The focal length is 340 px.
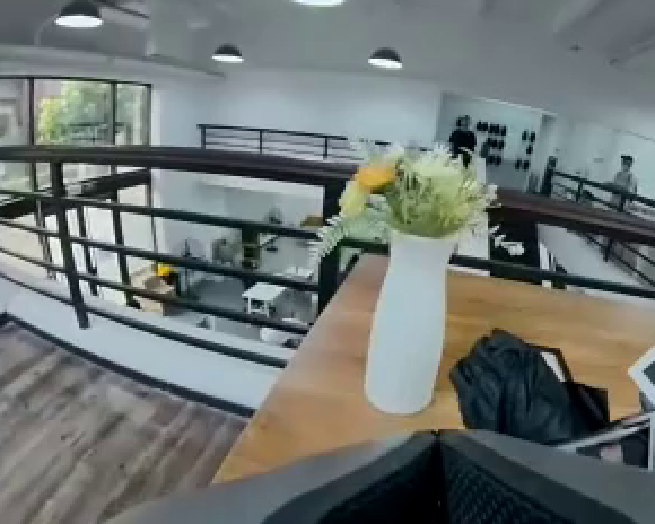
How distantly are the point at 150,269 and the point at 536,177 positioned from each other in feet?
24.137

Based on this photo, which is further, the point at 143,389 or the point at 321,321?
the point at 143,389

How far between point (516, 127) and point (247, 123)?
4.947 metres

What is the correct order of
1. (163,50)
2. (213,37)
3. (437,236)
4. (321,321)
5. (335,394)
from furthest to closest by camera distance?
(213,37) → (163,50) → (321,321) → (335,394) → (437,236)

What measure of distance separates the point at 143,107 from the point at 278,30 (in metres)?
2.509

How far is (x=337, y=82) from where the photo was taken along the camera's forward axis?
5.442 meters

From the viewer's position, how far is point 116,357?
1533mm

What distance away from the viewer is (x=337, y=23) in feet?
16.087

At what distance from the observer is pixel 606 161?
495.5cm

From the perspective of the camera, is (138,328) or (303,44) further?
(303,44)

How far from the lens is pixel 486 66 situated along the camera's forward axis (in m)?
4.792

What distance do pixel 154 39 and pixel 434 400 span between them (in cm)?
509.7

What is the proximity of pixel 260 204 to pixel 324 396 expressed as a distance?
6.413 meters

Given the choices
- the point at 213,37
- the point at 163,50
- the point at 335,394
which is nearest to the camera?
the point at 335,394

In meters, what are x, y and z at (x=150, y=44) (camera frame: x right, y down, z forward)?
(-2.301, -2.616, 3.840)

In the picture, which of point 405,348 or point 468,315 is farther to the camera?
point 468,315

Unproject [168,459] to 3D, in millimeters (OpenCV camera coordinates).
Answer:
(-668, 759, 1256)

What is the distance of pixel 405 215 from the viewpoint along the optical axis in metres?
0.356

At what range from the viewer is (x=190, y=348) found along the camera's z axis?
4.957ft

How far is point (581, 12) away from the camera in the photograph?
120.40 inches

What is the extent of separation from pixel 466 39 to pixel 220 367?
226.08 inches

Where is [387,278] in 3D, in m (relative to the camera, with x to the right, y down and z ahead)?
(0.070, 0.020, 0.401)

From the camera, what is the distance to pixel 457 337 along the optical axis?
0.594m
